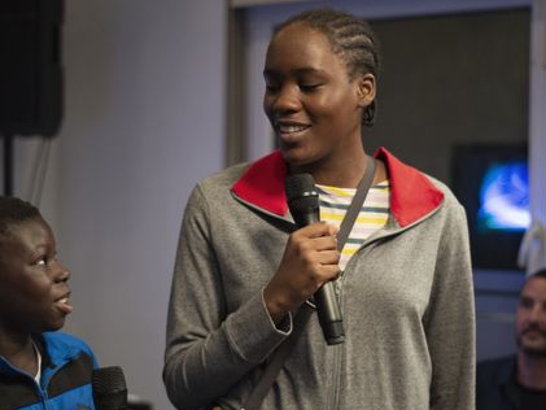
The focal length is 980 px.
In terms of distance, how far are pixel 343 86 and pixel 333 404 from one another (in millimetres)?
470

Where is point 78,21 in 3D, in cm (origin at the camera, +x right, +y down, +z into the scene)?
(-84, -79, 427)

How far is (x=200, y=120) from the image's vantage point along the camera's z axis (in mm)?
3990

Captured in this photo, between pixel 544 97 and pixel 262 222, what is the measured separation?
225 cm

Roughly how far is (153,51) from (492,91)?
1414 mm

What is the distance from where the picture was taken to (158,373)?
406 cm

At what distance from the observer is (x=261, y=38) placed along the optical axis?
3988 millimetres

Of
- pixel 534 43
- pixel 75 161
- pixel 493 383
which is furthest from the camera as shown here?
pixel 75 161

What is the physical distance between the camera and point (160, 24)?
4.08 meters

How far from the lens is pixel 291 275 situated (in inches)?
52.0

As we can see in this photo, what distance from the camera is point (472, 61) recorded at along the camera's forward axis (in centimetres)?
364

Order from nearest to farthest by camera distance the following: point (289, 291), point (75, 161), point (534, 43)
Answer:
point (289, 291)
point (534, 43)
point (75, 161)

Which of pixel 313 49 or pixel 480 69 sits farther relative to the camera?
pixel 480 69

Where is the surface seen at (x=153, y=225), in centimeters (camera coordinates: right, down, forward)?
(-50, 8, 409)

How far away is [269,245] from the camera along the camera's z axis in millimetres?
1458

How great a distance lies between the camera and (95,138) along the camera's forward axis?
4.25m

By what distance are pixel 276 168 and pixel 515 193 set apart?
2205 mm

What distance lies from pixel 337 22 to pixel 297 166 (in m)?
0.23

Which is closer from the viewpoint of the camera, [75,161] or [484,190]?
[484,190]

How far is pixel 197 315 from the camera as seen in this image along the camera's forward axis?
1465 millimetres

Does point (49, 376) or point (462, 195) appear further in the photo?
point (462, 195)

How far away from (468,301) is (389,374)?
0.57 ft

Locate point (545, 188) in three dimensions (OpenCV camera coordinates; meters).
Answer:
(0.96, -0.06, 3.45)
